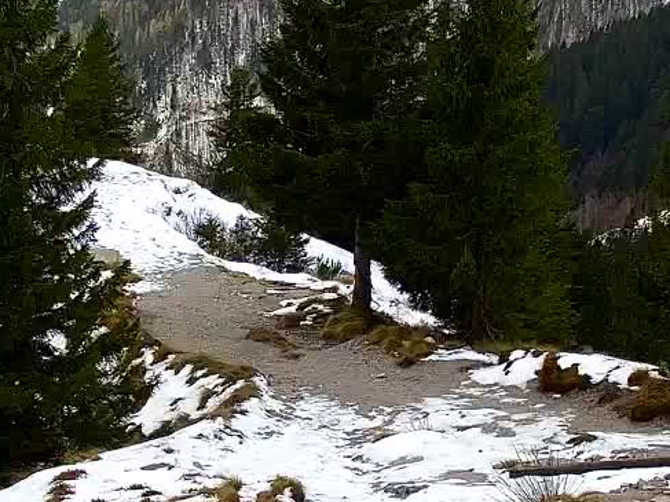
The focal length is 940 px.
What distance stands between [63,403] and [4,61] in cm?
590

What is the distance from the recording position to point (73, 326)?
15.7m

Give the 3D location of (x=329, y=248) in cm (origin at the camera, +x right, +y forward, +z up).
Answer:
(-32, 4441, 10)

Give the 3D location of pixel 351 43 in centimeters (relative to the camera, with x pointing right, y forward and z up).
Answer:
(32, 2099, 453)

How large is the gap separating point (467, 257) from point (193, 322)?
939cm

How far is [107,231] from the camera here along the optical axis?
37.7 meters

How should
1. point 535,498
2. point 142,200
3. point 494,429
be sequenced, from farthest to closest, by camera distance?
point 142,200 → point 494,429 → point 535,498

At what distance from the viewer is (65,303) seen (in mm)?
15719

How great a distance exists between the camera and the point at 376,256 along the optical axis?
21623mm

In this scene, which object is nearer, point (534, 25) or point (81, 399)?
point (81, 399)

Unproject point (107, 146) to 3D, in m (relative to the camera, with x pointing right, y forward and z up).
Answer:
(-12.42, 50.88, 5.67)

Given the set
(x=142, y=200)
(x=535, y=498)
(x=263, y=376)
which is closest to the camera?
(x=535, y=498)

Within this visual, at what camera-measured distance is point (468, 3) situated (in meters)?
20.7

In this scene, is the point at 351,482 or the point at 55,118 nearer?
the point at 351,482

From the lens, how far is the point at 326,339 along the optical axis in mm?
22011

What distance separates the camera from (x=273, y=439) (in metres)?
14.8

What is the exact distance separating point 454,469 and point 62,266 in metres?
7.31

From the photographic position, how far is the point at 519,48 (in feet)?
65.2

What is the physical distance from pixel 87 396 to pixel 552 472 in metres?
7.75

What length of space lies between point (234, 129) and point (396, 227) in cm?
473

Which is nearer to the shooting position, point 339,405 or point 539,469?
point 539,469

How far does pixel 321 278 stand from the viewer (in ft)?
120

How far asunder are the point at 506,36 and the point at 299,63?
15.6 ft
